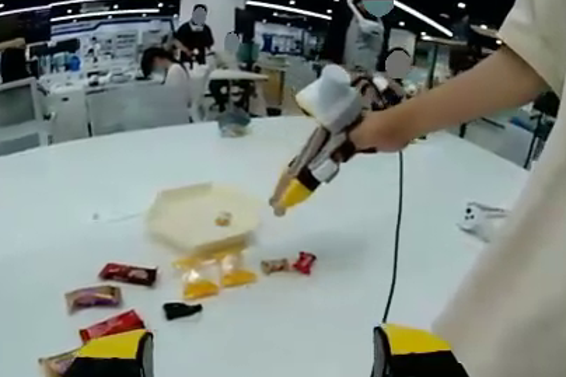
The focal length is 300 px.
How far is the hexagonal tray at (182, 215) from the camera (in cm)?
54.9
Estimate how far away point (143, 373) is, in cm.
7.9
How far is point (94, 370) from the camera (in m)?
0.071
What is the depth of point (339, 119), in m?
0.361
